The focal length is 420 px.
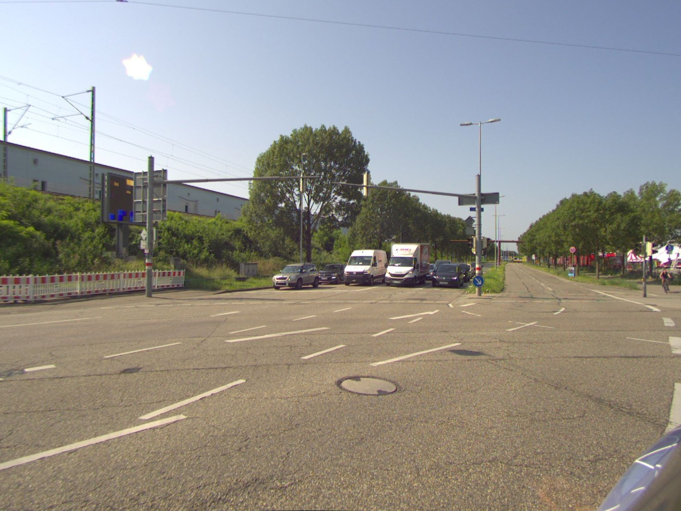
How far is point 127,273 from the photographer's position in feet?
66.2

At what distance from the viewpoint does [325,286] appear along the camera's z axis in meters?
27.8

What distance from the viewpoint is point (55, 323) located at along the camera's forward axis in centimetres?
1084

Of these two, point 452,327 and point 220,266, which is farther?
point 220,266

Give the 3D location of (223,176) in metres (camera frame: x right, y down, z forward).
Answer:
(-5.65, -3.65, 19.92)

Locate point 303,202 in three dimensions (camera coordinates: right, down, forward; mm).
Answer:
(-3069, -4183, 34307)

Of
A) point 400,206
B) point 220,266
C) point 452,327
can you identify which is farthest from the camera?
point 400,206

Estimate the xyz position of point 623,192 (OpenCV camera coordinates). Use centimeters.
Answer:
(2614, -564, 4122)

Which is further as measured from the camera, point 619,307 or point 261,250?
point 261,250

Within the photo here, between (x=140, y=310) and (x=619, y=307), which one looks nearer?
(x=140, y=310)

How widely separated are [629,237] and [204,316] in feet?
154

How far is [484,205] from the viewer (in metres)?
24.1

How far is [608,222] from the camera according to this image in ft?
137

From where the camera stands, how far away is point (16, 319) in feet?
38.8

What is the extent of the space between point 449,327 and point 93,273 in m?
16.1

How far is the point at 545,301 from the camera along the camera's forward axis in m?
19.9

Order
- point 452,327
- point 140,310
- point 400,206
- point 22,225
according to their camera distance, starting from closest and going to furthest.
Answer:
point 452,327, point 140,310, point 22,225, point 400,206

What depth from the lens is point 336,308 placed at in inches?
591

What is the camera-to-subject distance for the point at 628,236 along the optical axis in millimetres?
39367

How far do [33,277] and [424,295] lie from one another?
17324 mm

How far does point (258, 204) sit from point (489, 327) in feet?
99.7

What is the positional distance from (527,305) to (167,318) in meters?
13.6

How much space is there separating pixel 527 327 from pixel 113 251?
2314 cm
